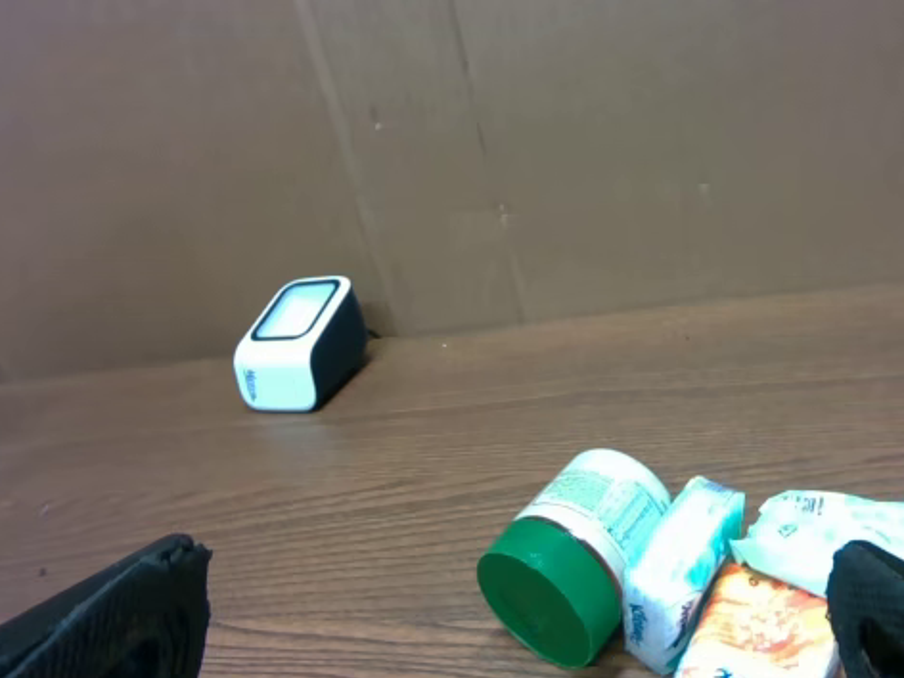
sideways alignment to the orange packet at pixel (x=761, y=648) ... 0.091m to the right
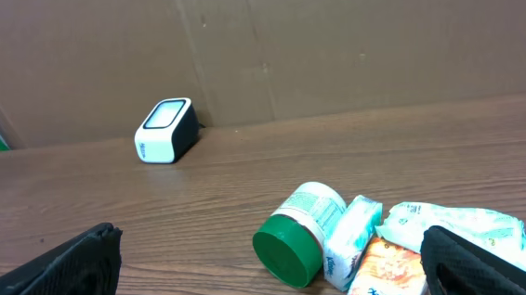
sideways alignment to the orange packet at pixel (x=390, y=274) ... 0.093m to the right
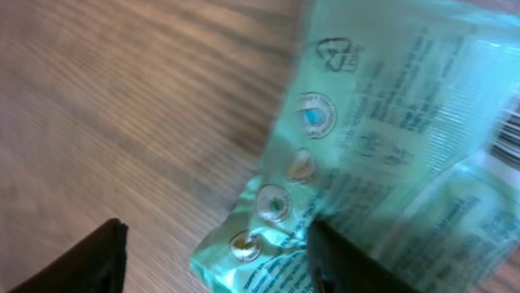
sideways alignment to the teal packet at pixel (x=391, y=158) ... 0.045m to the right
